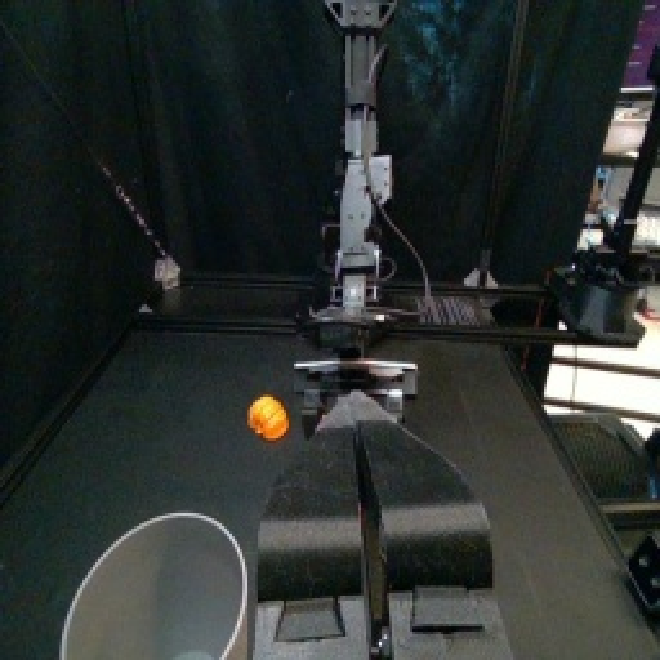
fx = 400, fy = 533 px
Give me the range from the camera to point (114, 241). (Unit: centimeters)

84.8 cm.

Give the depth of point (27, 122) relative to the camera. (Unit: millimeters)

622 mm.

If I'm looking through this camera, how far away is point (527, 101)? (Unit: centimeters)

92.0 cm.

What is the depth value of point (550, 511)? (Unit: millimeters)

518 mm.

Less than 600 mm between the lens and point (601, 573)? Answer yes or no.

Yes.

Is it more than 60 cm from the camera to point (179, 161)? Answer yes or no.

Yes.

